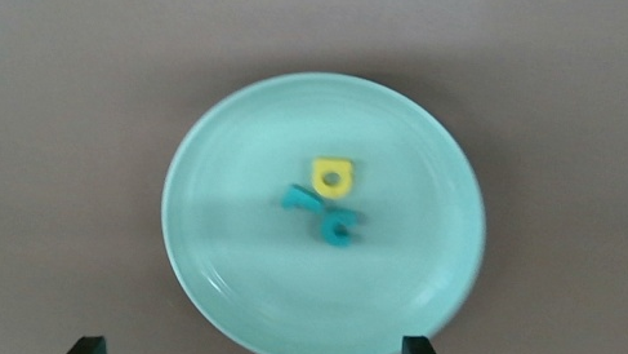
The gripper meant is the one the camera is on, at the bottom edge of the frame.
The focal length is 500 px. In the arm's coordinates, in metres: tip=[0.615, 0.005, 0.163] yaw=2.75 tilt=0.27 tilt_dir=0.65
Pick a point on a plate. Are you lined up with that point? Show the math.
Plate: pixel (208, 283)
Spot straight below the gripper: (306, 174)
Offset right in the picture ≈ -0.065 m
Offset up in the picture ≈ -0.073 m
Picture right, in the arm's axes = (cos(yaw), sin(yaw)) = (cos(2.75), sin(2.75)) = (-0.924, 0.382)
Picture up, in the arm's axes = (-sin(yaw), cos(yaw)) = (-0.382, -0.924)
Move = offset right · picture right + offset up · picture up = -0.065 · (-0.924, 0.382) + (-0.073) · (-0.382, -0.924) = (0.088, 0.043) m
New position = tip + move = (0.615, 0.005) + (0.088, 0.043) = (0.703, 0.048) m
Distance to move = √(0.088² + 0.043²) = 0.098 m
Lined up (within 0.02 m)? 0.098 ≥ 0.02, so no
